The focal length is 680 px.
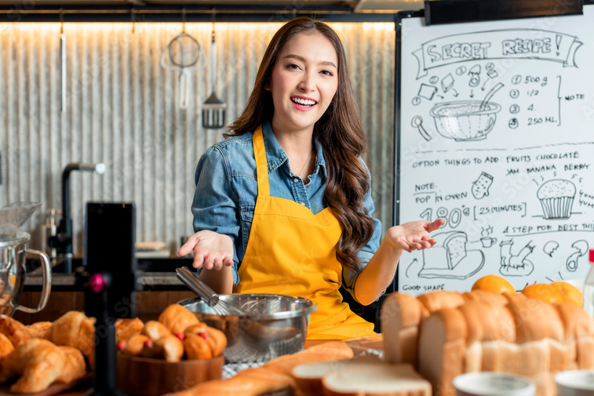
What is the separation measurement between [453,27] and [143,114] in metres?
1.60

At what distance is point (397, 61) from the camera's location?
106 inches

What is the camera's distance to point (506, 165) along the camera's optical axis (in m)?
2.55

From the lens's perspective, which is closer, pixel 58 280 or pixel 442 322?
pixel 442 322

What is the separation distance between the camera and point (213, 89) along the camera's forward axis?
11.0 feet

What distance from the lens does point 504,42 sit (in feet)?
8.57

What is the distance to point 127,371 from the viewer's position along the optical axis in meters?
1.07

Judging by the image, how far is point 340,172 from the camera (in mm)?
1984

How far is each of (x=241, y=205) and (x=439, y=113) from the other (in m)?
1.09

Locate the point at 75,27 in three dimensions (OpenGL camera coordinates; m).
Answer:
(-1.10, 0.85, -3.38)

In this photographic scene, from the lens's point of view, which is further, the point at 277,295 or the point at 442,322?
the point at 277,295

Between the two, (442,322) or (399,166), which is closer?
(442,322)

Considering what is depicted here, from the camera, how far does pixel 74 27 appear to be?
338cm

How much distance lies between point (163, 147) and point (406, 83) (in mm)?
1348

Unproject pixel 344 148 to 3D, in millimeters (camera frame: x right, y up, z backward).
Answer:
(142, 149, -2027)

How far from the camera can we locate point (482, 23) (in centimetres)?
264

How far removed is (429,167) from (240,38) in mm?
1287

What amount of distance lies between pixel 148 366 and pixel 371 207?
1105mm

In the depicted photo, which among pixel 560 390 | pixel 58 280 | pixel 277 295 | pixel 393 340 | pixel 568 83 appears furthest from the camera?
pixel 58 280

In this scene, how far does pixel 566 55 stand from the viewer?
254 cm

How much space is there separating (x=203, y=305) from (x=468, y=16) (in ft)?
5.86

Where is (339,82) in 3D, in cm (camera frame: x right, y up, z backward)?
(13, 34, -201)

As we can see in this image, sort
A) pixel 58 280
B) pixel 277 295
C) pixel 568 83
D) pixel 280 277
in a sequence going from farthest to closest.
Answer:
pixel 58 280
pixel 568 83
pixel 280 277
pixel 277 295
